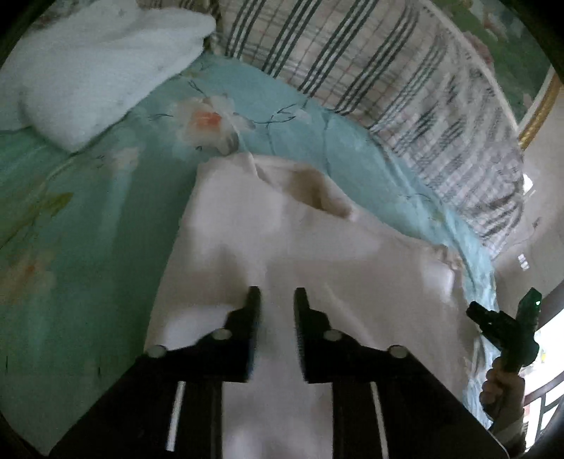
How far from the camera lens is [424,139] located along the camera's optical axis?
35.4cm

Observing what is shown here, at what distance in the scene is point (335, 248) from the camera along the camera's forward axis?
0.181m

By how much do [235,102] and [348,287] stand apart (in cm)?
26.5

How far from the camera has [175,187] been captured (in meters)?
0.163

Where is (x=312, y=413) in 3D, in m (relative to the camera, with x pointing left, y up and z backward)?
(-0.022, -0.114, -0.104)

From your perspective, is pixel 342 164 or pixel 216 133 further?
pixel 342 164

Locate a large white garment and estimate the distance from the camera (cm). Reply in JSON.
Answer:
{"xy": [282, 240], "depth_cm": 16.1}

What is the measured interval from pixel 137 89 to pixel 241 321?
0.270 m

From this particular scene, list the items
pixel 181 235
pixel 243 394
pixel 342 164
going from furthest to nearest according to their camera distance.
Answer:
pixel 342 164, pixel 181 235, pixel 243 394

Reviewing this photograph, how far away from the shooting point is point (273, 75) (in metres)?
0.309

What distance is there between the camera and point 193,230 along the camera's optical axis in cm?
12.8

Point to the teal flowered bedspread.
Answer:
[88, 212]

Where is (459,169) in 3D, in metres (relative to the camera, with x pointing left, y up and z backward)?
(-0.466, 0.171, -0.393)

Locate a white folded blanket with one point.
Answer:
(88, 70)

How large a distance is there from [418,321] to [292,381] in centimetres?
17.1

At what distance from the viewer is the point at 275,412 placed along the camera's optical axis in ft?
0.320

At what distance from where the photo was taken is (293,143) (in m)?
0.272

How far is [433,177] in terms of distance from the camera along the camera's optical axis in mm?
422

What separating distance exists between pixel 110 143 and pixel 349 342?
0.237 m

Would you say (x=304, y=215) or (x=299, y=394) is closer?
(x=299, y=394)
